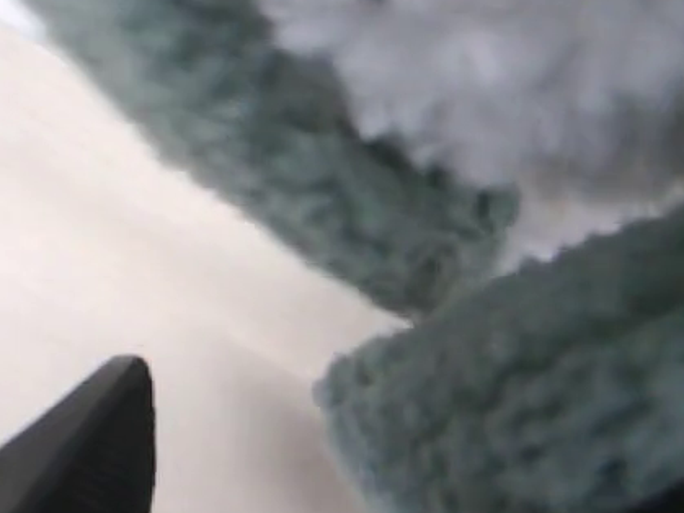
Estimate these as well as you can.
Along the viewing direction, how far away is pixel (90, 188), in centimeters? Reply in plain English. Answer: Looking through the camera, pixel (90, 188) is about 17.2 centimeters away.
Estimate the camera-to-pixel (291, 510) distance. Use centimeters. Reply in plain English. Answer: Pixel (291, 510) lies at roughly 16.6 centimeters from the camera.
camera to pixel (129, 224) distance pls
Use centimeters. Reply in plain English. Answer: The camera sees pixel (129, 224) at a depth of 17.1 centimeters.
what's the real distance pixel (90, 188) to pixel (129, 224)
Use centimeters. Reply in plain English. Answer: Pixel (90, 188) and pixel (129, 224) are 1.2 centimeters apart.
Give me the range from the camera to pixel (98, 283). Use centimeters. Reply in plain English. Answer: In camera coordinates, pixel (98, 283) has a depth of 17.3 centimeters.
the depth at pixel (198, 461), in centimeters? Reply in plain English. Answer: The range from the camera to pixel (198, 461) is 17.0 centimeters.
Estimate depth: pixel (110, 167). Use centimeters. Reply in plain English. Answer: From where the picture was taken, pixel (110, 167) is about 17.1 centimeters away.
